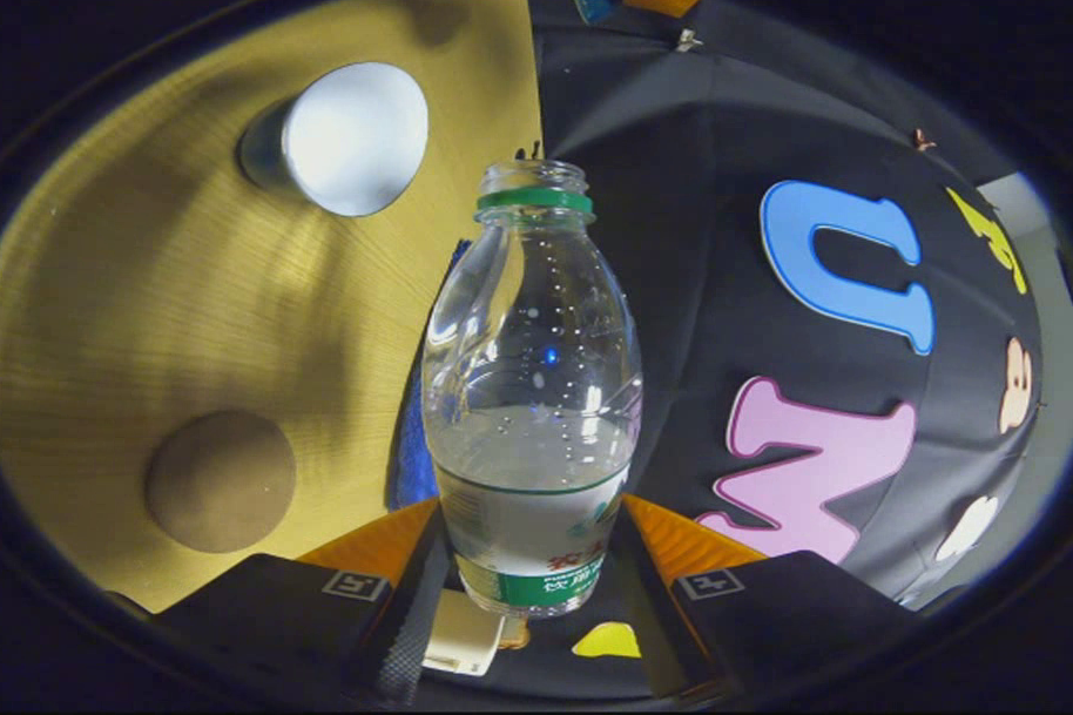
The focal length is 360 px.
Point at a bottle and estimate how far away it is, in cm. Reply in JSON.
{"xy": [531, 339], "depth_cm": 8.8}
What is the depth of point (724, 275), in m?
0.412
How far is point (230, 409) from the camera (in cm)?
10.0
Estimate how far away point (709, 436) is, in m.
0.392
